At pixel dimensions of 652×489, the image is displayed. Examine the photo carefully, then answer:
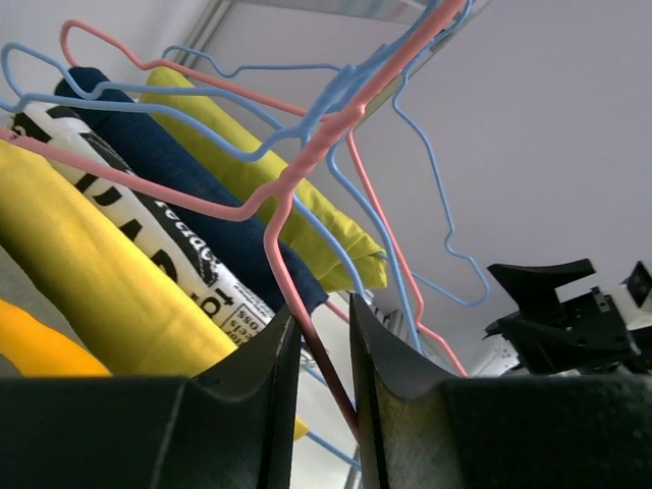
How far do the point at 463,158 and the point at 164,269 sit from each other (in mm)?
633

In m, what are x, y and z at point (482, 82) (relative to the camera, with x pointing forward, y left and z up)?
(0.665, -0.257, 0.279)

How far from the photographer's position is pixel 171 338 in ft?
0.746

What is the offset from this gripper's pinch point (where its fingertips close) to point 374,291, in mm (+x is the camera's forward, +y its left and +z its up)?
(817, -111, -89)

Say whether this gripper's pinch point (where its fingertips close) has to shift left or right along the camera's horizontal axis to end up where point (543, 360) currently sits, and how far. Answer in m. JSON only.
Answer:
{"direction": "right", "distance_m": 0.240}

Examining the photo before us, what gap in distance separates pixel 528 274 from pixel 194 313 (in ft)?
1.381

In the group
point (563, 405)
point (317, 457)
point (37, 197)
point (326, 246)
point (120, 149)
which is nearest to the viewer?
point (563, 405)

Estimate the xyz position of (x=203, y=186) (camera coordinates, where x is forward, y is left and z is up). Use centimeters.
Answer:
(29.8, 9.5, 4.6)

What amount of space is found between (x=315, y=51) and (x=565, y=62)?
16.82 inches

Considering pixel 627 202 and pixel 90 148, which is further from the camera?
pixel 627 202

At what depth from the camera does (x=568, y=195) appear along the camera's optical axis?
72.6cm

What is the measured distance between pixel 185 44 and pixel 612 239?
2.996ft

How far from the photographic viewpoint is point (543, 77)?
2.088 feet

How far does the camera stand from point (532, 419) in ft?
0.105

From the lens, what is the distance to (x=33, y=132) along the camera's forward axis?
24.0cm

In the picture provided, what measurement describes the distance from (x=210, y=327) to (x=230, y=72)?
72.3 cm

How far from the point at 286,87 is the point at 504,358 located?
2.200 feet

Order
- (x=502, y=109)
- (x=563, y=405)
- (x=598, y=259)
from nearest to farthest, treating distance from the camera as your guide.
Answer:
(x=563, y=405)
(x=502, y=109)
(x=598, y=259)

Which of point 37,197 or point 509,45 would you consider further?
point 509,45

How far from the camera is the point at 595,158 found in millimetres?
680

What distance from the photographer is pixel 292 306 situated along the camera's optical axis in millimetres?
123

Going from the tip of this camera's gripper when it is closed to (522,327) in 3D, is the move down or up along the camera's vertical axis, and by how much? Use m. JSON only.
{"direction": "down", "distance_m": 0.069}

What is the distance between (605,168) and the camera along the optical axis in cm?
68.5

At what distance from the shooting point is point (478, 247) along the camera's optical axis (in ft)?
2.730

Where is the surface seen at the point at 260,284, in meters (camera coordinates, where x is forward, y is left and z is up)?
(0.302, 0.053, -0.028)

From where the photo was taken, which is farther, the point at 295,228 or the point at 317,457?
the point at 317,457

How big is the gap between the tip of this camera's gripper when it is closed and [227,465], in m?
0.105
